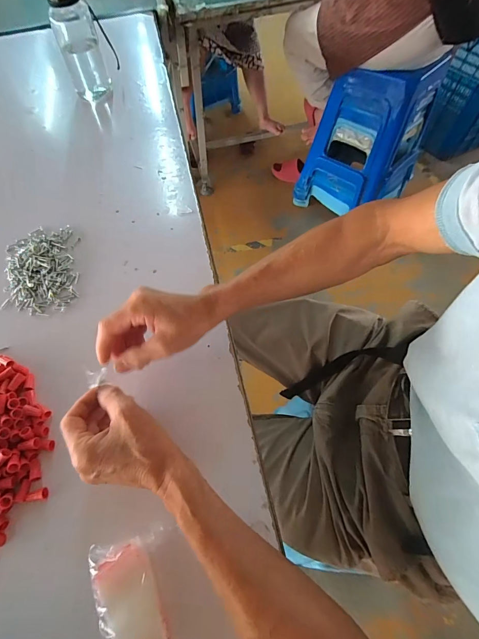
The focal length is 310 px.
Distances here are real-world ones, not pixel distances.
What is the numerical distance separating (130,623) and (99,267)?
421 millimetres

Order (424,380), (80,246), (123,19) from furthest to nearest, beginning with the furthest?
(123,19) > (80,246) > (424,380)

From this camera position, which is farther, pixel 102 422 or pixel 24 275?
pixel 24 275

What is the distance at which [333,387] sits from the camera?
18.61 inches

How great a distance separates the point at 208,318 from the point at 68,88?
804 millimetres

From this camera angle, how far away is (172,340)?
320mm

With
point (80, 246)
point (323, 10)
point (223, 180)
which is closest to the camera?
point (80, 246)

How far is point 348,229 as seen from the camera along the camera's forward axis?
14.47 inches

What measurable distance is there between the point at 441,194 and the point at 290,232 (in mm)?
1279

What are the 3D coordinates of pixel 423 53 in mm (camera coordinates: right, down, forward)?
(583, -870, 1079)

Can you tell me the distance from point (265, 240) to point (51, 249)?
45.95 inches

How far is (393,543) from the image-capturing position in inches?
14.67

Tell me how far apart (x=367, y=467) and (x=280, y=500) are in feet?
0.40

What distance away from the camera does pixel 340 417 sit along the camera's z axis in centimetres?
45.8

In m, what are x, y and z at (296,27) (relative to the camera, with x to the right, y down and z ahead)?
(0.193, -1.058, 1.133)

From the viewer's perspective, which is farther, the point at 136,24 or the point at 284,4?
the point at 284,4

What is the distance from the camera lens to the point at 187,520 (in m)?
0.26

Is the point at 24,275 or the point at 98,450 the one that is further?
the point at 24,275

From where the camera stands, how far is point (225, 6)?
3.360 ft

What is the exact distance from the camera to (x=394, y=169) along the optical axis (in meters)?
1.37

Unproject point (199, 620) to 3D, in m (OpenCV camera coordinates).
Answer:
(-0.039, 0.269, 0.279)

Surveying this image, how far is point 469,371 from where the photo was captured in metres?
0.32

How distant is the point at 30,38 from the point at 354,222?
1.27 meters
